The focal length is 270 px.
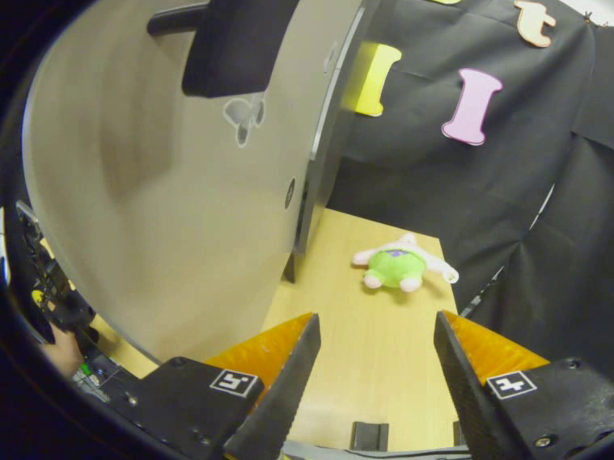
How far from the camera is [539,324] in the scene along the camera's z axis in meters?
0.502

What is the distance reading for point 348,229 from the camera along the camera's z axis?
0.645 metres

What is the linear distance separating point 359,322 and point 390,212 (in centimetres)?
39.8

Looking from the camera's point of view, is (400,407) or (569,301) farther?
(569,301)

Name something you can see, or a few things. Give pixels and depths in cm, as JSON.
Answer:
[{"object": "green plush toy", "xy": [397, 268], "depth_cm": 44.9}]

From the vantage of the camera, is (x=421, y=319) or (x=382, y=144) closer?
(x=421, y=319)

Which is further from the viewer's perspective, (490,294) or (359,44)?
(490,294)

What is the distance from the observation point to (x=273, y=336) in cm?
12.3

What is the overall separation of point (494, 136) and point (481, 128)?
0.044 m

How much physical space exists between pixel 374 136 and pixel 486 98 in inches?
12.92

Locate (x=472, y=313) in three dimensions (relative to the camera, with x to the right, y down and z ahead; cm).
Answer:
(61.0, 38.6, 81.4)

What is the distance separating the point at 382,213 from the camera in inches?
28.19

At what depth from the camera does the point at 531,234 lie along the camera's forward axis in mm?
583

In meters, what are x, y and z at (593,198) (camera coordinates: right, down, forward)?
(0.731, -0.081, 0.360)

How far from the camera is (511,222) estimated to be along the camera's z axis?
60.4 cm

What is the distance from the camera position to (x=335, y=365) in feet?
1.168

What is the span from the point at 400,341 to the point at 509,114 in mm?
684

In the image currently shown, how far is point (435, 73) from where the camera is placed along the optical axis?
1.595 ft
